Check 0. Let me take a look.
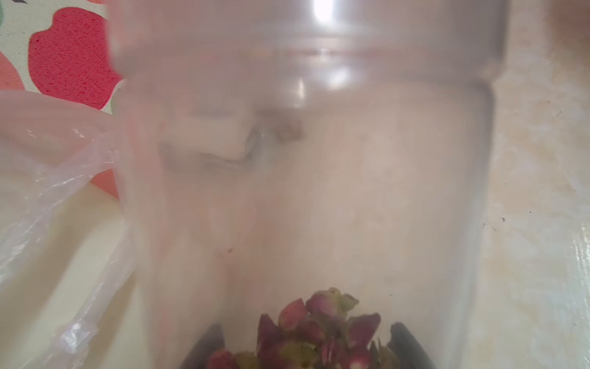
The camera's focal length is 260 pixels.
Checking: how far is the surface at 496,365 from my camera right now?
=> 8 in
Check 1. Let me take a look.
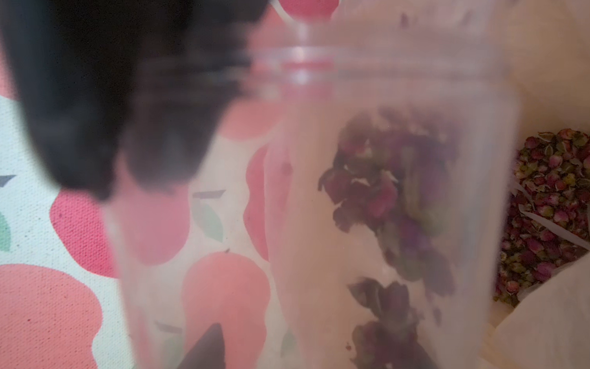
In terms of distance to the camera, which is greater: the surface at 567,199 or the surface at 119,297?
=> the surface at 119,297
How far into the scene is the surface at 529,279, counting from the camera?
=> 10 in
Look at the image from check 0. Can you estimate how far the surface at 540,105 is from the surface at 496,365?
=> 10 in
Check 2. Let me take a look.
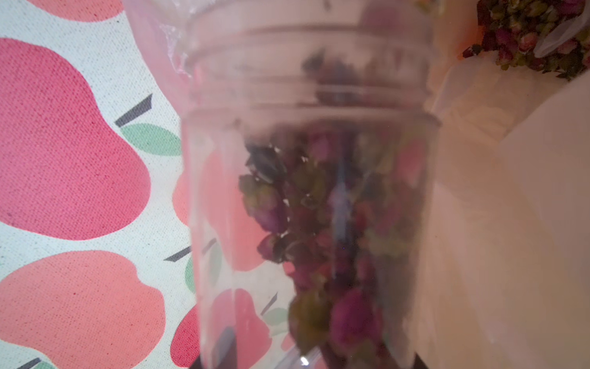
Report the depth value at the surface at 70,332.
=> 13 in
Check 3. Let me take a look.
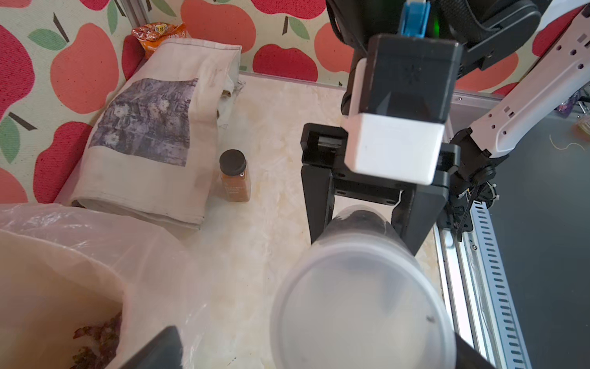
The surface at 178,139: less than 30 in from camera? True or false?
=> true
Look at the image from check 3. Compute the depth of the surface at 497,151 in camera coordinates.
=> 16 in
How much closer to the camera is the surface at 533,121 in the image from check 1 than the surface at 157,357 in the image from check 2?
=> 6 in
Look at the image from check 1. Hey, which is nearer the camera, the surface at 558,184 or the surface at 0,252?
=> the surface at 558,184
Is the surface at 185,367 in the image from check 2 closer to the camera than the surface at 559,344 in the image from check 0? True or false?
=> false
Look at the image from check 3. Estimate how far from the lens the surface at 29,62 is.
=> 18 in
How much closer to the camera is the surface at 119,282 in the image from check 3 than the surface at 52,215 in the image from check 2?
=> 3 in
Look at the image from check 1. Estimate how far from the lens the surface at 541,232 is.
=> 10 in
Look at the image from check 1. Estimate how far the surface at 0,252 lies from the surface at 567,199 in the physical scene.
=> 21 in
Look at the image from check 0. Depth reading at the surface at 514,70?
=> 13 in
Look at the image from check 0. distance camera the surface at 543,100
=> 11 in
